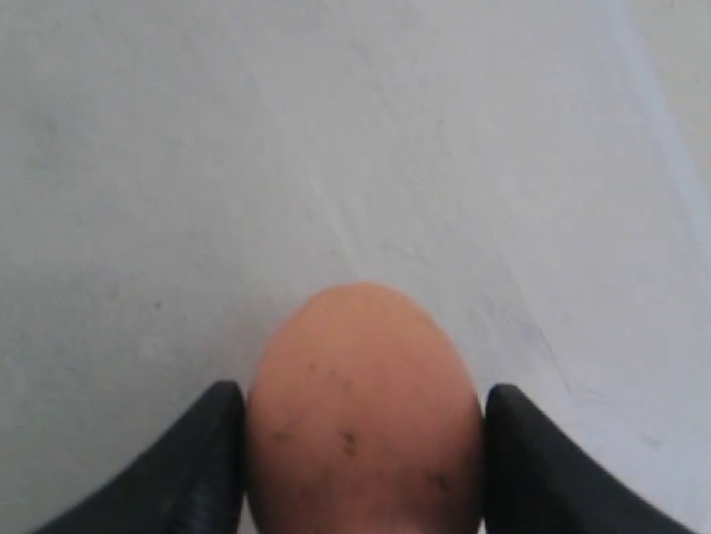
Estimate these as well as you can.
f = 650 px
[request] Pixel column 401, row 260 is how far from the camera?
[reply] 6.7 inches
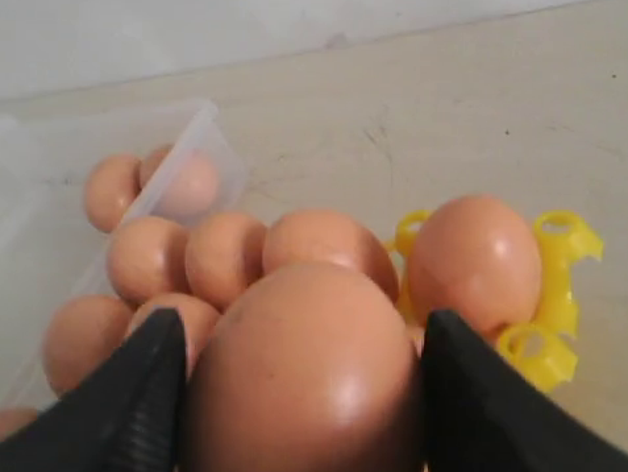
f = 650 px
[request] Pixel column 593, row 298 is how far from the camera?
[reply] 9.6 inches
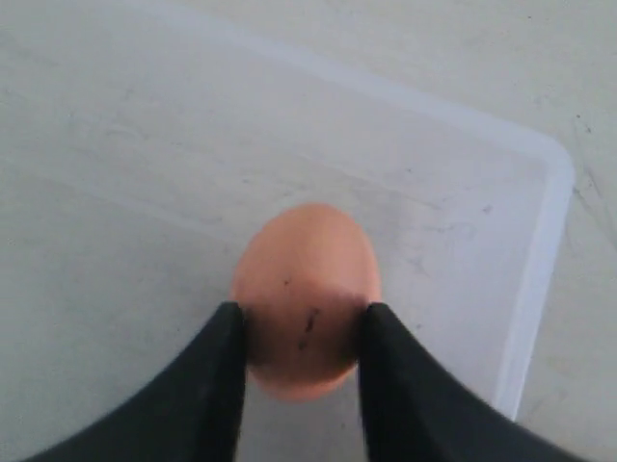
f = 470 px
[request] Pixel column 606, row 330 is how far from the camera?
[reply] 6.6 inches
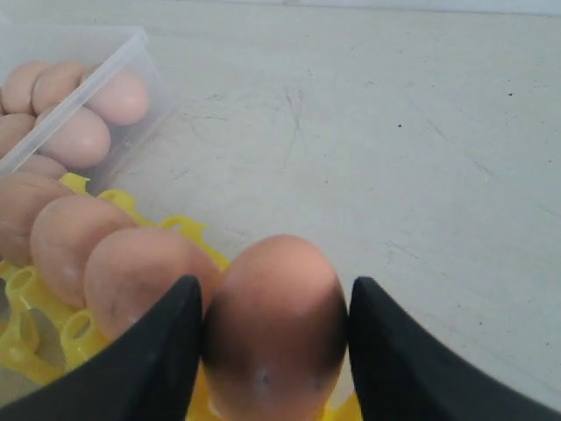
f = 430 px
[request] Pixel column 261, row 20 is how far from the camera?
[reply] 14.6 inches
